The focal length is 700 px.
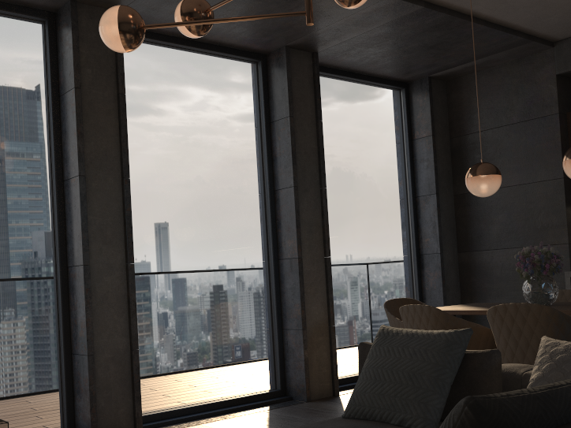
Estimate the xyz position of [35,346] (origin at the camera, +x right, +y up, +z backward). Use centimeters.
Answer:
(-169, -89, -460)

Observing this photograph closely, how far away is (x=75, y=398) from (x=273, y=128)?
2797 mm

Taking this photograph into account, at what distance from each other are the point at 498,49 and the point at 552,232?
1745 mm

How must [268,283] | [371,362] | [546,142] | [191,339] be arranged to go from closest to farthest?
1. [371,362]
2. [191,339]
3. [268,283]
4. [546,142]

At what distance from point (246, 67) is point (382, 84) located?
1.72 meters

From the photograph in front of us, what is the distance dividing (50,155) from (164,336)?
157 centimetres

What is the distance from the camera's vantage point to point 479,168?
476 cm

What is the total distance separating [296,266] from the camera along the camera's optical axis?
230 inches

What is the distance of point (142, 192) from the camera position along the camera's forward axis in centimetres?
527

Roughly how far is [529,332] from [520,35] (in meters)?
3.44

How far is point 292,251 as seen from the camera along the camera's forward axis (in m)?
5.87

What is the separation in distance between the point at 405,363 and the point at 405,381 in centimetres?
9

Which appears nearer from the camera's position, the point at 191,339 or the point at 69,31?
the point at 69,31

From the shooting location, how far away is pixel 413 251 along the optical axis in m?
7.25

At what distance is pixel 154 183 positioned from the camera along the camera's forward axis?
5349 millimetres

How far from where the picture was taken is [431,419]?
9.21ft

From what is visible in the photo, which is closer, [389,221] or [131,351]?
[131,351]

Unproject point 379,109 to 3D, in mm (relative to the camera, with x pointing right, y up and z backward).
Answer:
(949, 1055, -7154)

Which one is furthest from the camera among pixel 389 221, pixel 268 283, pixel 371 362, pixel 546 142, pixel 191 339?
pixel 389 221

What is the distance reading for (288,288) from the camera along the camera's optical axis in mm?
5910

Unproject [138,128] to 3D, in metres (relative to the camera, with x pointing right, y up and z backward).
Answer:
(-1.12, 0.65, -5.31)

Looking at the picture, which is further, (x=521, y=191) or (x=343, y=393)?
(x=521, y=191)

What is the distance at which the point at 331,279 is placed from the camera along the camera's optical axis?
19.8ft
